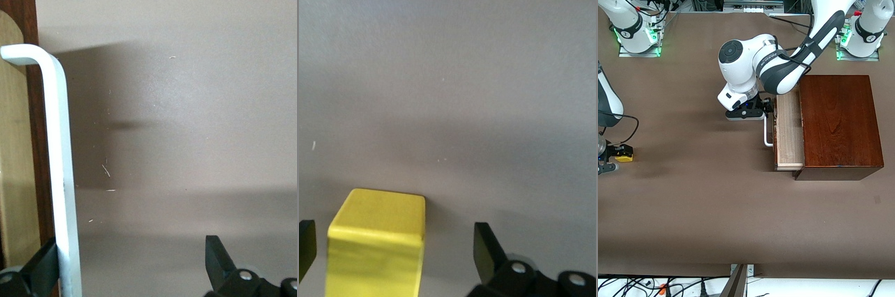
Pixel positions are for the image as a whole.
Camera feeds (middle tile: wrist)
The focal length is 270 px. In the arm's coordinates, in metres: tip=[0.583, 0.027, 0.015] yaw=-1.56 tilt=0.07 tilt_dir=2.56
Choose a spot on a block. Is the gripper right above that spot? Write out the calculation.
Block: at (377, 242)
Where the gripper would land: (397, 228)
Gap right in the picture ≈ -0.007 m
Gap up in the picture ≈ 0.009 m, ignoring height (the point only appears below the landing spot because of the viewpoint)
Picture right, in the arm's axes = (cos(yaw), sin(yaw)) = (cos(-1.56), sin(-1.56)) = (0.011, -1.000)
Picture up, in the arm's axes = (-sin(yaw), cos(yaw)) = (1.000, 0.011)
Move = gap right × picture right + gap up × picture up = -0.007 × (0.011, -1.000) + 0.009 × (1.000, 0.011) = (0.009, 0.007) m
Goal = tip + move = (0.583, 0.027) + (0.009, 0.007) = (0.592, 0.034) m
Distance to move = √(0.009² + 0.007²) = 0.011 m
Lined up (within 0.02 m)? 0.011 < 0.02, so yes
